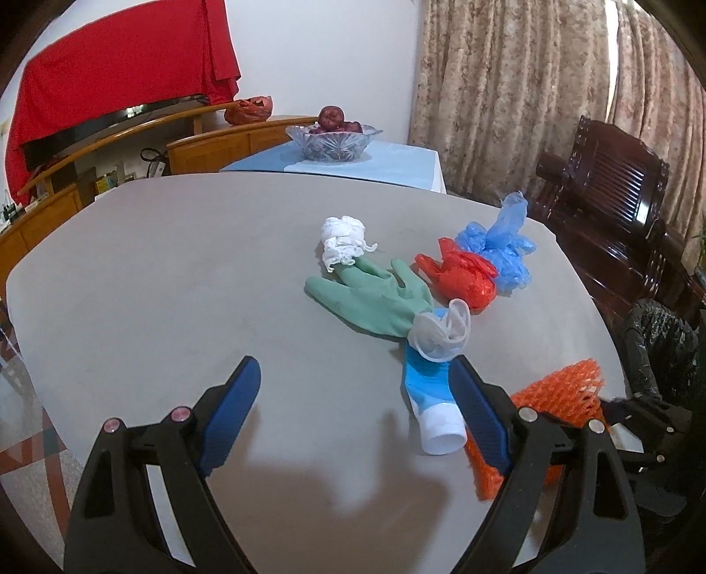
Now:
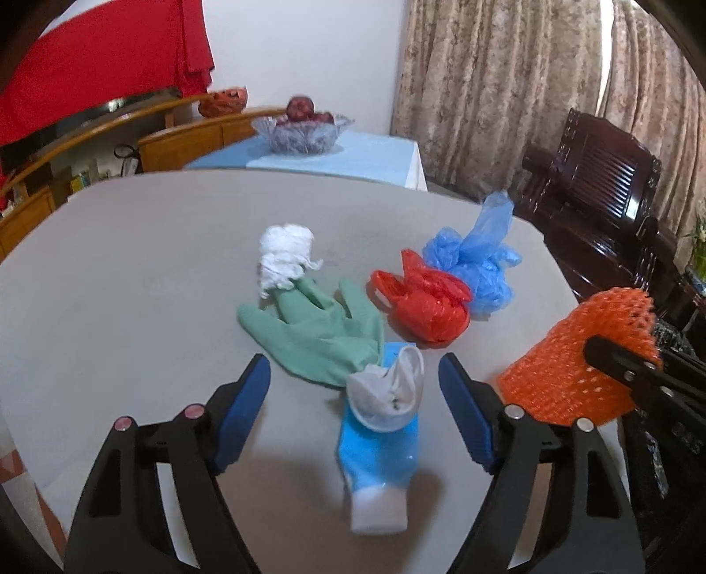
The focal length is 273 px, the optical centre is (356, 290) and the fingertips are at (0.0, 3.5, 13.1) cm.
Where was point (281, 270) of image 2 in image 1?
[344, 250]
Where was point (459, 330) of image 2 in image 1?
[489, 299]
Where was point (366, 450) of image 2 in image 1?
[426, 382]
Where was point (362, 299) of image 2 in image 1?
[411, 274]
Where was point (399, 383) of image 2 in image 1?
[451, 325]
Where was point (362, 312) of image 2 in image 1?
[412, 283]
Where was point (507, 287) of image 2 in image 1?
[524, 268]
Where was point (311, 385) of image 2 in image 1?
[376, 338]
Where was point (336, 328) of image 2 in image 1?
[394, 293]
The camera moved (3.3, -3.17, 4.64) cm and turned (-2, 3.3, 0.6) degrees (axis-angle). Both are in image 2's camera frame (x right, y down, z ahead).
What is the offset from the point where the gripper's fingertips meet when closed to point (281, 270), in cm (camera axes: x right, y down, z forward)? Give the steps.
Match in image 1: (344, 250)
Lens distortion: small
With the camera's turn undone = (344, 250) rotated by (2, -3.3, -0.6) degrees = (328, 240)
Shift in x = 328 - 281 = 47 px
Pixels from centre = 328 - 356 = -28 px
Depth = (focal length * move right - pixels from centre * move ahead) / shift = (273 * 3.3 - (-28) * 4.64) / 47 = (900.9 - (-129.92)) / 47 = 1030.82 / 47 = 21.9 cm
Right of the camera = (x - centre x) * depth / focal length = (281 - 356) * 21.9 / 273 = -6.0 cm
Down from the camera = (y - centre y) * depth / focal length = (270 - 290) * 21.9 / 273 = -1.6 cm
From the fingertips = (right, down, depth) - fingertips = (-6.0, -1.6, 21.9) - (0.0, 3.5, 13.1) = (-6.0, -5.1, 8.8) cm
Is that point where the fingertips would close? no
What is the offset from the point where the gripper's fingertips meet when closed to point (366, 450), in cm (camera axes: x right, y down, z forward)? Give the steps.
Match in image 1: (426, 382)
Lens distortion: too large to triangulate
Depth ≈ 13.2 cm
Right of the camera ≈ 0.6 cm
Down from the camera ≈ 8.8 cm
From the fingertips = (right, down, depth) - fingertips = (0.6, 8.8, 13.2) - (0.0, 3.5, 13.1) = (0.6, 5.3, 0.1) cm
Is that point where the fingertips would close? no
